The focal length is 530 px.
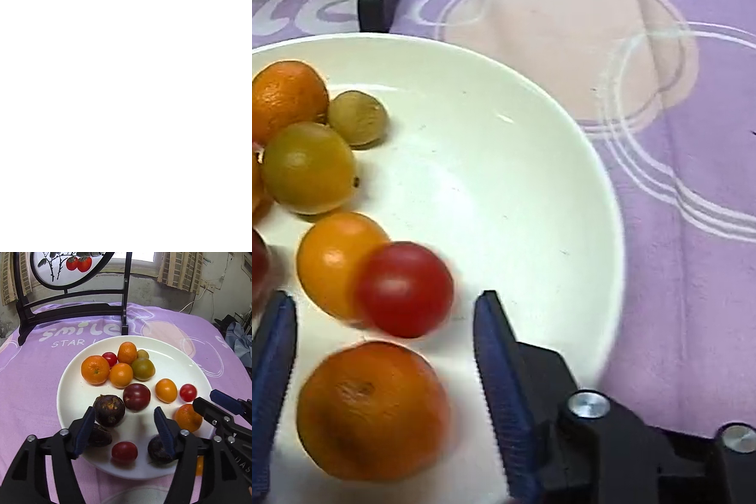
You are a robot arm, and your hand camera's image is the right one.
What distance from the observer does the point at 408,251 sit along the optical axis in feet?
0.515

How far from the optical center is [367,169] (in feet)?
0.744

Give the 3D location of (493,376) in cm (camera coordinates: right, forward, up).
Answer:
(-0.2, 10.7, -2.6)

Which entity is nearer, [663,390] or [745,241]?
[663,390]

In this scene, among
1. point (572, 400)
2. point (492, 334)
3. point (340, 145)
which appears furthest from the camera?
point (340, 145)

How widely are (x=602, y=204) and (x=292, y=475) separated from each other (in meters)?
0.137

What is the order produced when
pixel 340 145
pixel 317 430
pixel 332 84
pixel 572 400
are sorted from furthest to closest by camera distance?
pixel 332 84, pixel 340 145, pixel 317 430, pixel 572 400

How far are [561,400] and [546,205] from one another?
120 mm

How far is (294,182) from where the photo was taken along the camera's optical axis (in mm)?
192

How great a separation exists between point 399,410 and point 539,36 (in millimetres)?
220

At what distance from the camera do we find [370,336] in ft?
0.596

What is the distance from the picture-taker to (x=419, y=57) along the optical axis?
0.790 feet

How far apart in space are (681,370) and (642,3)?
0.217 m

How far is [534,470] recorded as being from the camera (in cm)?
7.9

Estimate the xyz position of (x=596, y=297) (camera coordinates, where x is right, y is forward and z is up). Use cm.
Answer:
(2.9, 16.5, -1.4)

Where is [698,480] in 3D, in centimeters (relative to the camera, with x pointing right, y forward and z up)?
(3.4, 7.9, -3.8)

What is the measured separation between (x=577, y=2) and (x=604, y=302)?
20.8 centimetres

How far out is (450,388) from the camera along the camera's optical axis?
17.0cm

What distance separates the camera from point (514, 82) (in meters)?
0.221

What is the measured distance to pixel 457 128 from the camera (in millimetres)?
232

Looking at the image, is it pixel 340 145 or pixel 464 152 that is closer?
pixel 340 145

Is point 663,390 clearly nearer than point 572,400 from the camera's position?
No

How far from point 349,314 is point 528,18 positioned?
20.6 centimetres
